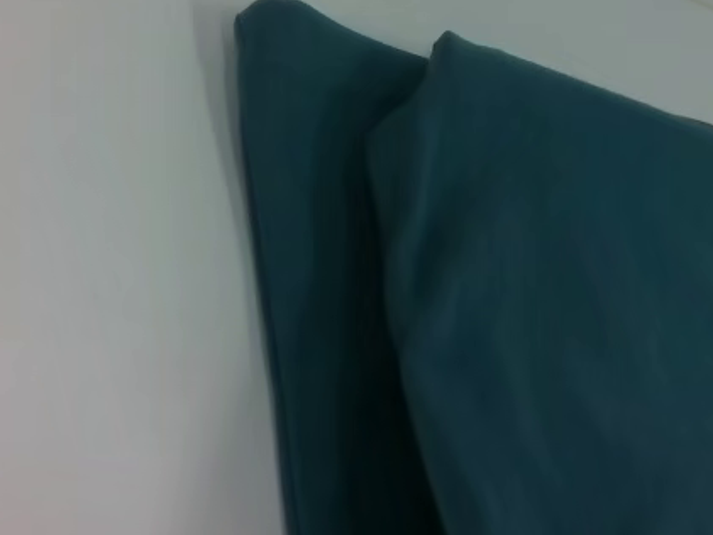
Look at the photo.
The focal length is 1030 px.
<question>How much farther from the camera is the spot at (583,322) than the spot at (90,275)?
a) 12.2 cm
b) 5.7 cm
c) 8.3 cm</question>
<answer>b</answer>
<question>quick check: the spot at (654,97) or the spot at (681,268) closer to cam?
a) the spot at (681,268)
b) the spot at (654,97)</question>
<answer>a</answer>
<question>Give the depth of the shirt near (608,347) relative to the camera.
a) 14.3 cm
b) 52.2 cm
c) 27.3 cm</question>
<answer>c</answer>
